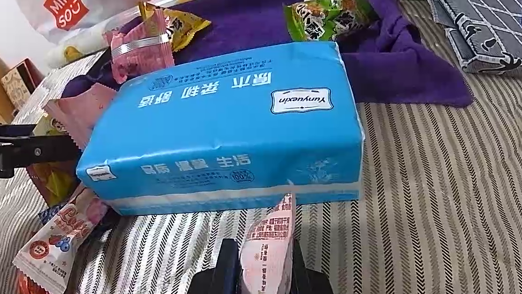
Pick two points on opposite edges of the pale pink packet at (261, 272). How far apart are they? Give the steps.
Real size ≈ 1.7 cm
Edges: (241, 270), (291, 275)
Size in the image = sqrt((291 - 241)^2 + (275 - 270)^2) = 50 px
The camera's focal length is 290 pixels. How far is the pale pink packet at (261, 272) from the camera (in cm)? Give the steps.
Distance from the camera = focal length * real size / size in the image = 290 * 1.7 / 50 = 9.9 cm
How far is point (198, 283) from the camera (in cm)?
9.1
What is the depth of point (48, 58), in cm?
42.4
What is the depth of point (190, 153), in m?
0.129
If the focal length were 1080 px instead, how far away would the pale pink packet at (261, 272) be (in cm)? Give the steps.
Distance from the camera = focal length * real size / size in the image = 1080 * 1.7 / 50 = 36.7 cm
